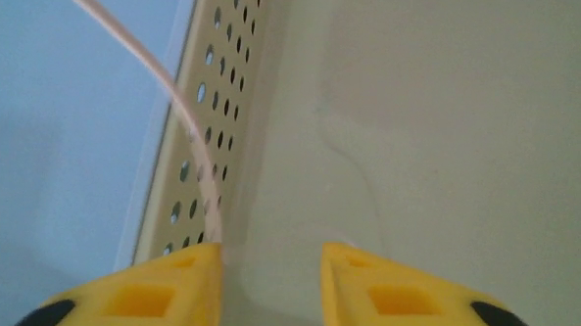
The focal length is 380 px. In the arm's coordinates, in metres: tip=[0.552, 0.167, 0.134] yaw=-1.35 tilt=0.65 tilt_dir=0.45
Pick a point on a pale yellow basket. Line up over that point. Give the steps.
Pale yellow basket: pixel (383, 51)
Spot straight below the gripper: (307, 221)
Error right in the picture ≈ 0.041 m
Error up in the picture ≈ 0.088 m
Picture right, in the arm's axes = (cos(yaw), sin(yaw)) = (cos(-1.35), sin(-1.35)) = (0.219, -0.976)
Picture up, in the arm's axes = (-sin(yaw), cos(yaw)) = (0.976, 0.219)
Move = error right * picture right + error up * picture up = 0.041 * (0.219, -0.976) + 0.088 * (0.976, 0.219) = (0.095, -0.021) m
Goal = tip + move = (0.552, 0.167) + (0.095, -0.021) = (0.647, 0.146) m
Length of the move = sqrt(0.095^2 + (-0.021)^2) = 0.097 m
Already lined up (within 0.02 m)? 0.097 >= 0.02, so no
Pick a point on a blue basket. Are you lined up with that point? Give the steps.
Blue basket: pixel (59, 115)
Spot straight below the gripper: (307, 221)
Error right in the picture ≈ -0.145 m
Error up in the picture ≈ 0.059 m
Picture right, in the arm's axes = (cos(yaw), sin(yaw)) = (cos(-1.35), sin(-1.35)) = (0.219, -0.976)
Picture up, in the arm's axes = (-sin(yaw), cos(yaw)) = (0.976, 0.219)
Move = error right * picture right + error up * picture up = -0.145 * (0.219, -0.976) + 0.059 * (0.976, 0.219) = (0.026, 0.154) m
Goal = tip + move = (0.552, 0.167) + (0.026, 0.154) = (0.578, 0.321) m
Length of the move = sqrt(0.026^2 + 0.154^2) = 0.156 m
Lined up (within 0.02 m)? 0.156 >= 0.02, so no
